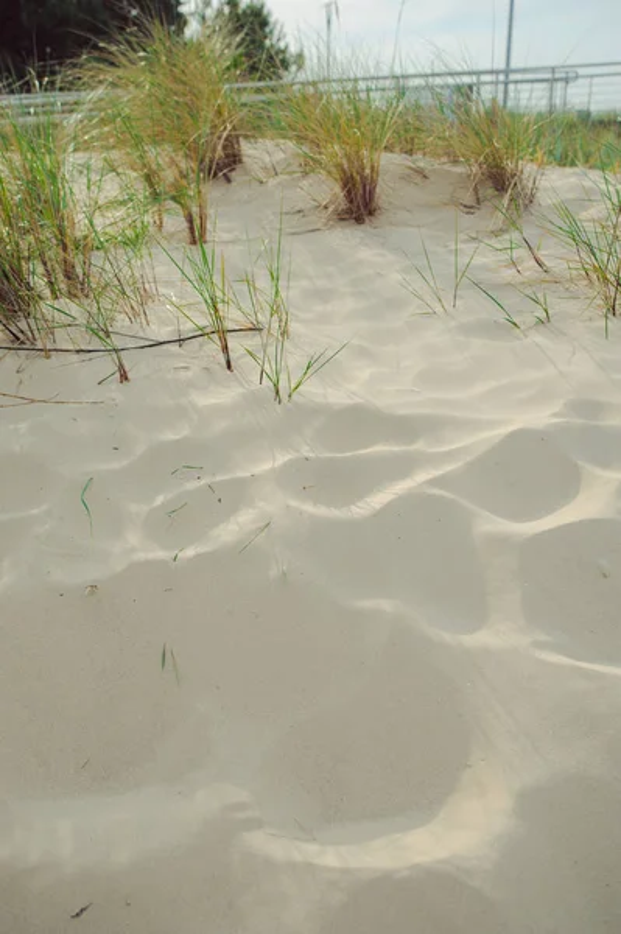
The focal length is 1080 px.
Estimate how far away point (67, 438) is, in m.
2.507
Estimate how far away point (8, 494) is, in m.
2.393
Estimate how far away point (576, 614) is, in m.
2.199
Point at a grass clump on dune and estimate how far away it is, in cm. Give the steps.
Location: (170, 114)
Opposite edges: (145, 22), (203, 240)
Size in pixels = √((203 - 145)² + (240 - 22)²) = 226 px
True size ≈ 80.0 cm
Distance from the camera = focal length · true size / size in pixels = 1080 · 80.0 / 226 = 382.3 cm
